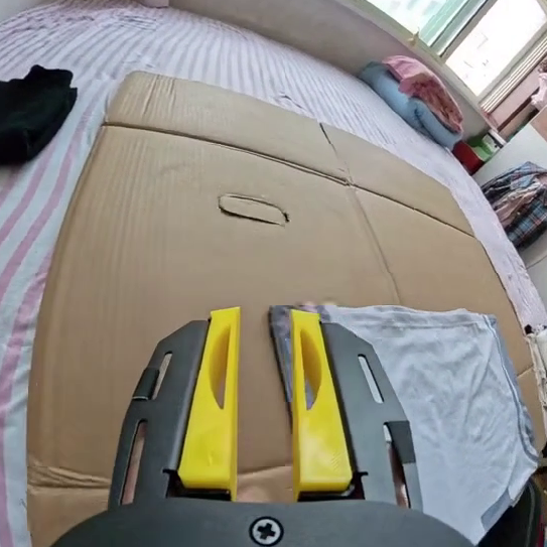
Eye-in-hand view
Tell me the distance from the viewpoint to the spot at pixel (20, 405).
18.8 centimetres

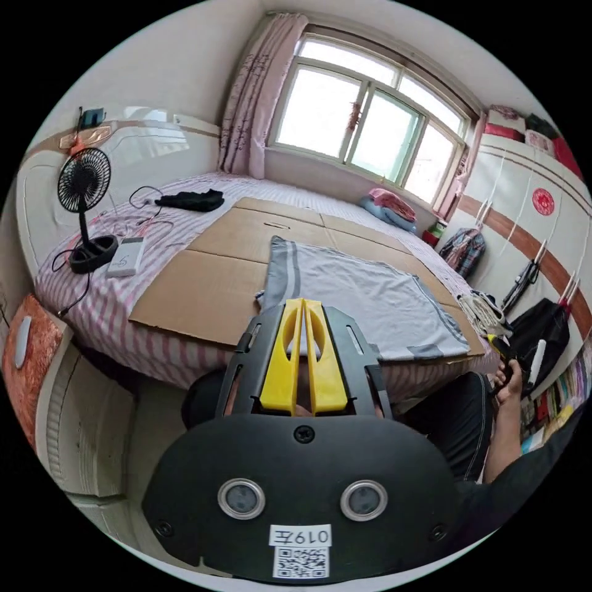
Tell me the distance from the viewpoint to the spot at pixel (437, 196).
244.7 centimetres

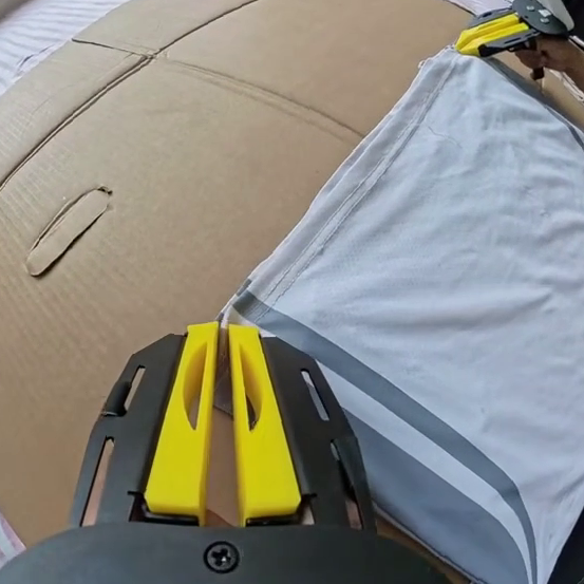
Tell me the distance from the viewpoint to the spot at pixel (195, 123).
31.3 centimetres

